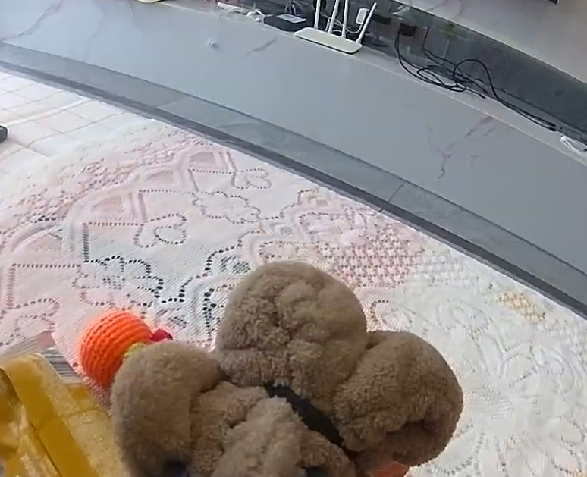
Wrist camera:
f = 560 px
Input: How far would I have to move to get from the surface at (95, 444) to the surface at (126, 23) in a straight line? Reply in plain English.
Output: The direct distance between the surface at (95, 444) and the surface at (126, 23) works out to 190.9 cm.
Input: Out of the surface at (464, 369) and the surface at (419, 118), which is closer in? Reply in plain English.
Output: Weighing the surface at (464, 369) against the surface at (419, 118) for camera distance, the nearer is the surface at (464, 369).
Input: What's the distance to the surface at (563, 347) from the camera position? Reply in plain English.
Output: The surface at (563, 347) is at a depth of 43.7 cm.
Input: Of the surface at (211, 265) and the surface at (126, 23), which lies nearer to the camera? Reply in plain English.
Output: Of the surface at (211, 265) and the surface at (126, 23), nearest the camera position is the surface at (211, 265).
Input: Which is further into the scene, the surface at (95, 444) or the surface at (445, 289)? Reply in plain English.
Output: From the camera's viewpoint, the farther of the surface at (95, 444) and the surface at (445, 289) is the surface at (445, 289).
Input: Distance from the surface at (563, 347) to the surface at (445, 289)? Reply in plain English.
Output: Going straight from the surface at (445, 289) to the surface at (563, 347) covers 11.5 cm.
